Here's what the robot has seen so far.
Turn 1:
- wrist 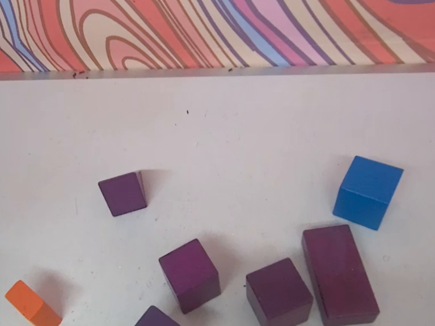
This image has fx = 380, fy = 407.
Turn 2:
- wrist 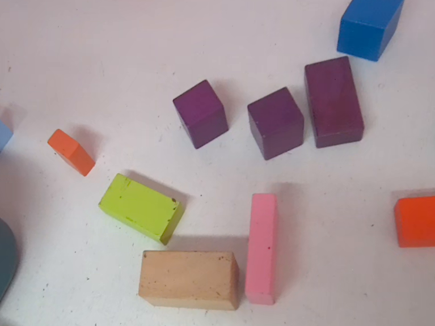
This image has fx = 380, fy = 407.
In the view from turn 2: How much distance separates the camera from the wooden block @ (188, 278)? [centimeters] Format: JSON {"value_cm": 23.4}
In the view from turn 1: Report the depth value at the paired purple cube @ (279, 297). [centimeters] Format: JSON {"value_cm": 22.5}
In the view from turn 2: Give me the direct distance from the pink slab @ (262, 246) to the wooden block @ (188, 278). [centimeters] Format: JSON {"value_cm": 4.9}
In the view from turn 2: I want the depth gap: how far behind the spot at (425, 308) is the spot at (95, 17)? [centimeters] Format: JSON {"value_cm": 18.7}
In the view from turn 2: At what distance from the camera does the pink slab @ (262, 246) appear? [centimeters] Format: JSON {"value_cm": 23.9}
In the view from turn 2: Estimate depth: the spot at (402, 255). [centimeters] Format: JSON {"value_cm": 25.0}
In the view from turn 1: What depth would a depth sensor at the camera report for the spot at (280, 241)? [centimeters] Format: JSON {"value_cm": 28.4}
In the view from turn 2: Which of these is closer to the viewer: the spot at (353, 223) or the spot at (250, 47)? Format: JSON {"value": "spot at (353, 223)"}
